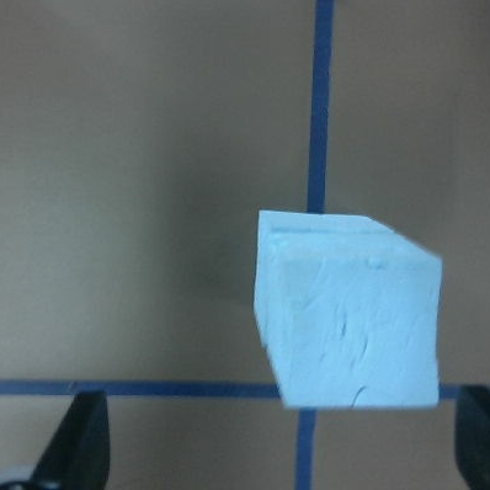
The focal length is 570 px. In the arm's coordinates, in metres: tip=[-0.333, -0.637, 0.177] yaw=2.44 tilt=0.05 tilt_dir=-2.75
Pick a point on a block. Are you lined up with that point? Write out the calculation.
Block: pixel (346, 292)
Going straight down, the gripper lands at: (251, 277)
Offset right in the image ≈ 0.032 m
Offset up in the image ≈ 0.016 m, after correcting for the viewing angle (in raw pixels, the point is below the landing spot)
Image right, in the arm's axes = (cos(yaw), sin(yaw)) = (cos(2.44), sin(2.44)) = (-0.764, 0.645)
Image up, in the arm's axes = (-sin(yaw), cos(yaw)) = (-0.645, -0.764)
Move = offset right × image right + offset up × image up = 0.032 × (-0.764, 0.645) + 0.016 × (-0.645, -0.764) = (-0.035, 0.008) m
Target = tip + move = (-0.333, -0.637) + (-0.035, 0.008) = (-0.368, -0.629) m
Distance to move = √((-0.035)² + 0.008²) = 0.036 m
Lined up (within 0.02 m)? 0.036 ≥ 0.02, so no
